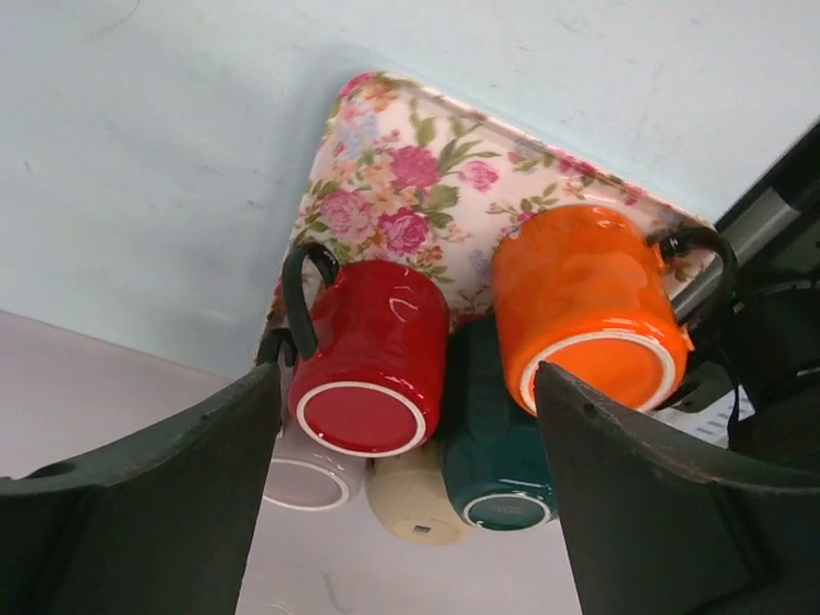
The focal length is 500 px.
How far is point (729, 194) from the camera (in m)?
0.26
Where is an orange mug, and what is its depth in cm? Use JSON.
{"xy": [583, 301], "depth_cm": 21.7}
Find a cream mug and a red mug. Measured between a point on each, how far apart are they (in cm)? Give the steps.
Cream mug: pixel (410, 492), depth ~ 33.0 cm
Red mug: pixel (373, 360), depth ~ 25.1 cm
Offset in the image plane ~ 9.7 cm
Depth offset = 33.0 - 25.1 = 7.9 cm
Distance = sqrt(offset in the image plane**2 + depth offset**2) = sqrt(9.7**2 + 7.9**2) = 12.5 cm
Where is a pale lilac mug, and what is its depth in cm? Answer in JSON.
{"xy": [309, 475], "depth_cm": 31.7}
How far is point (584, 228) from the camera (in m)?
0.25
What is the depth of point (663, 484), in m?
0.07
